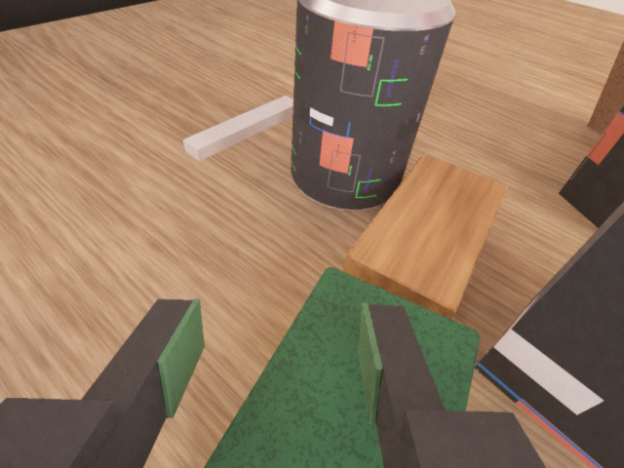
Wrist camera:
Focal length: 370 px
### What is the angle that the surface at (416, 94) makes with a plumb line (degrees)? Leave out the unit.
0

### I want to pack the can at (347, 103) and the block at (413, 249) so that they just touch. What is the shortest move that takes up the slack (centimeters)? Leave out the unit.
0.5

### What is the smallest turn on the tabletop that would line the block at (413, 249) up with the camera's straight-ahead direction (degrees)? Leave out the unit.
28

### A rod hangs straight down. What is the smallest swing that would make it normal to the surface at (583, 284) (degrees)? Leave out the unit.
90

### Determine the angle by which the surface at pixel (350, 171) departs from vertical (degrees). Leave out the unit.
0

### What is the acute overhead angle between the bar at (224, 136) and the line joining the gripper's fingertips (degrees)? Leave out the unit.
49

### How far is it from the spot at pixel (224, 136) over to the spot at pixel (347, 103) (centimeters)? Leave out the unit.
11.5

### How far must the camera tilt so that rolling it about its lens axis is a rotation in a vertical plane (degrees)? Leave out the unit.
47

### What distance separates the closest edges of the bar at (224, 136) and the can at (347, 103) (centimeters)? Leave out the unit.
4.2

